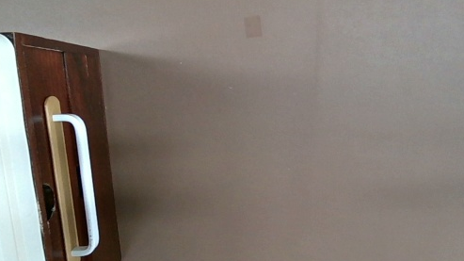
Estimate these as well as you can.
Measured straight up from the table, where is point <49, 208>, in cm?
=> 18.7
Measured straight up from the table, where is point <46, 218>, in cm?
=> 19.4
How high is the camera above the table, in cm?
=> 55.4
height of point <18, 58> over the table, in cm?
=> 20.1
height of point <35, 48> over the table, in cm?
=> 17.1
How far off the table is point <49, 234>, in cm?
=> 19.5
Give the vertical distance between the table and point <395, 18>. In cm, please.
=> 0.0
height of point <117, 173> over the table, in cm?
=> 0.0
